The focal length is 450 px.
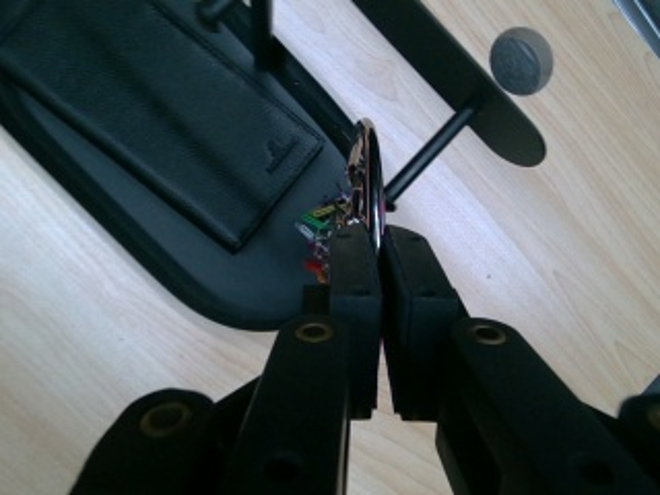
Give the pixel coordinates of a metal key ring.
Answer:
(370, 174)

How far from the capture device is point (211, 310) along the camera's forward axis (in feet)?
0.992

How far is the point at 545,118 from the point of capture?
1.069ft

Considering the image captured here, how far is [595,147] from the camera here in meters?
0.331

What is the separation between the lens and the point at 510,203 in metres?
0.325

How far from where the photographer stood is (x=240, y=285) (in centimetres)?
30.3

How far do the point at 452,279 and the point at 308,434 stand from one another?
28.5 centimetres

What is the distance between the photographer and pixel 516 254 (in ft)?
1.074

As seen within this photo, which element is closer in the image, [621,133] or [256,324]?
[256,324]

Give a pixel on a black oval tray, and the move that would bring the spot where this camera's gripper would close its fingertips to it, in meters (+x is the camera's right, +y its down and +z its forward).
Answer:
(205, 279), offset (-0.094, 0.015, 0.189)

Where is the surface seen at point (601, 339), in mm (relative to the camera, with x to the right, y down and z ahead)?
(208, 70, 338)

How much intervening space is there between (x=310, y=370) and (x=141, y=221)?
0.262m

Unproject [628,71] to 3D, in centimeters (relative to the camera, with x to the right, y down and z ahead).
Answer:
(22.5, -13.3, 33.2)

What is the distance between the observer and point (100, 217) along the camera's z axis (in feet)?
0.960

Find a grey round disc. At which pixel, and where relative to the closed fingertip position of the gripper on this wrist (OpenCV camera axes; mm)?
(522, 58), offset (130, -144, 210)

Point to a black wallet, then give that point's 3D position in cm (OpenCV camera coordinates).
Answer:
[149,114], at (-11.8, -8.7, 29.3)

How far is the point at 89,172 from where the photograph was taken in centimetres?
29.0

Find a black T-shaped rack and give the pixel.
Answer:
(458, 85)

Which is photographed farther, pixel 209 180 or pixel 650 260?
pixel 650 260

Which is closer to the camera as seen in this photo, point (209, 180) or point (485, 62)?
point (209, 180)

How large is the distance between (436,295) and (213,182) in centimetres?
24.6

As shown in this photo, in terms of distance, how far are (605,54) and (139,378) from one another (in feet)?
1.335

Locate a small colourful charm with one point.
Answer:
(320,232)
